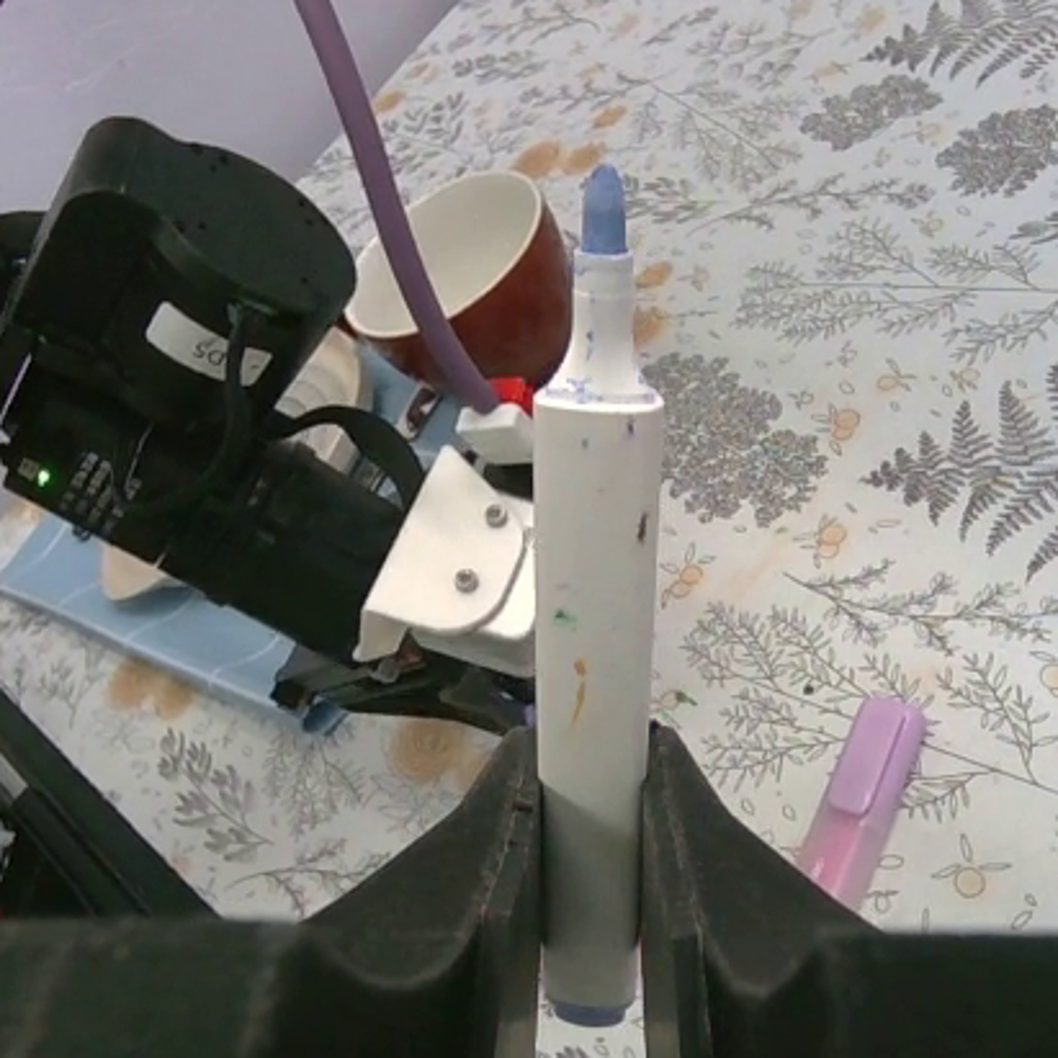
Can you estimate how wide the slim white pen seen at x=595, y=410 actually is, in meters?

0.013

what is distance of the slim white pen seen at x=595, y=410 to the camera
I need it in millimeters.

95

